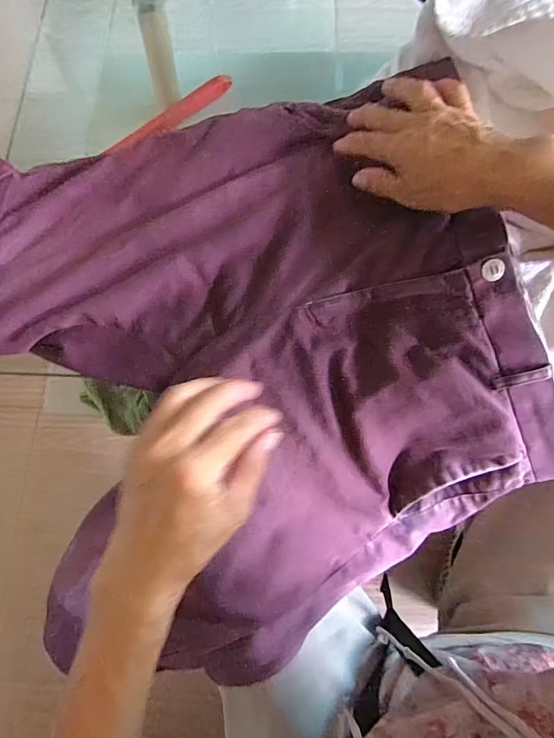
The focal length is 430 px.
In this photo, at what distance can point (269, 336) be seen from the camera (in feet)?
1.236

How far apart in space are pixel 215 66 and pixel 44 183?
1.716 feet

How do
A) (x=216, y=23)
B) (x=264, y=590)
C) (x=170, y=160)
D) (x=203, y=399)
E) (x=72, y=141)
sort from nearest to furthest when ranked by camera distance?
(x=203, y=399) < (x=264, y=590) < (x=170, y=160) < (x=216, y=23) < (x=72, y=141)

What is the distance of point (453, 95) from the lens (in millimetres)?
401

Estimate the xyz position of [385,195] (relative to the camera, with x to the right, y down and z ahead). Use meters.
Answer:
(0.095, -0.155, 0.401)

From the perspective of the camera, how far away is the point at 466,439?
39.4cm

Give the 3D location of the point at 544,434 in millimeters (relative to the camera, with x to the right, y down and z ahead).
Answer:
(230, 58, 394)

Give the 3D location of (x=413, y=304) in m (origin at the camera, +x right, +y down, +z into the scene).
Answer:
(0.115, -0.054, 0.381)

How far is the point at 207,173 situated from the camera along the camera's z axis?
0.431 m

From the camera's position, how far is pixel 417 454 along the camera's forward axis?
0.403 metres

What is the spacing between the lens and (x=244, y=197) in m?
0.419

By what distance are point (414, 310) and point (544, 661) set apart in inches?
12.79

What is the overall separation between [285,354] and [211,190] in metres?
0.186

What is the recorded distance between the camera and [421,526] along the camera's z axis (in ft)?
1.414

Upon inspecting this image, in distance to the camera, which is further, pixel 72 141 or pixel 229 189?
pixel 72 141

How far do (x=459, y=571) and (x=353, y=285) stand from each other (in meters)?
0.392

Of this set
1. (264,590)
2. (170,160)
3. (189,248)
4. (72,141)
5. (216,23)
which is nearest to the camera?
(264,590)

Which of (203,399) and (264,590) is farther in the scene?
(264,590)

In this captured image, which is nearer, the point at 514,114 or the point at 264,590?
the point at 264,590

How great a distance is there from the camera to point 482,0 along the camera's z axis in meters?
0.382

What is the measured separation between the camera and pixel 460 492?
440 millimetres

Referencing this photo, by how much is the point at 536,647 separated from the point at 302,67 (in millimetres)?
889

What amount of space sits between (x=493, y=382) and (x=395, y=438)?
93mm
